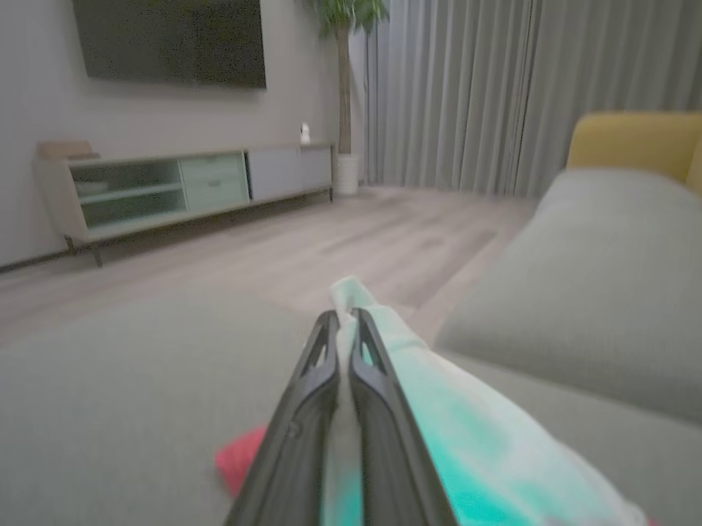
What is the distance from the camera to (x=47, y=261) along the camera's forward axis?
1811mm

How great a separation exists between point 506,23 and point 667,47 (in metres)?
1.156

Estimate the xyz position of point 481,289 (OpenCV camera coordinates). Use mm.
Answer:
(218, 46, 608)

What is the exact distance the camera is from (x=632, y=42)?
106.17 inches

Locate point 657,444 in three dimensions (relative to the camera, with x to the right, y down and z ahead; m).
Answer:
(0.227, 0.134, 0.255)

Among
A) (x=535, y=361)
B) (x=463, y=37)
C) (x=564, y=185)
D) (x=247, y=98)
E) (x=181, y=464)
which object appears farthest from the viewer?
(x=463, y=37)

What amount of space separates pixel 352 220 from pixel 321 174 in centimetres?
67.5

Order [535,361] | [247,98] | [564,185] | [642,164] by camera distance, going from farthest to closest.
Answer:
[247,98]
[642,164]
[564,185]
[535,361]

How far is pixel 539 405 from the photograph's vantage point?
296mm

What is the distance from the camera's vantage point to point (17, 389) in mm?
320

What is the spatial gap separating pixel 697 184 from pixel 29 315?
9.583 feet

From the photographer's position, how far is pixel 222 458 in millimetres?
227

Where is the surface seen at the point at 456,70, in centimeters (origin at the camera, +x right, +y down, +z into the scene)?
(94.2, -171.7, 337.3)

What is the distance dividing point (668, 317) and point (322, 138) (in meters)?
3.245

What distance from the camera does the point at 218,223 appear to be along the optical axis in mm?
2493

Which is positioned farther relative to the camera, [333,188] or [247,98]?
[333,188]

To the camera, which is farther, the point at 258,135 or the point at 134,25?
the point at 258,135

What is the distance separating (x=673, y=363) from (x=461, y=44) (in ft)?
11.728

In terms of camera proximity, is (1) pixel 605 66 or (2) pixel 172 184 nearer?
(2) pixel 172 184

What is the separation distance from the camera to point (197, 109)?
2.367 m

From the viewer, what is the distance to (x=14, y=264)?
1.699 meters

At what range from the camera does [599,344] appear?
17.65 inches

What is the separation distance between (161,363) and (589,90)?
11.733 feet
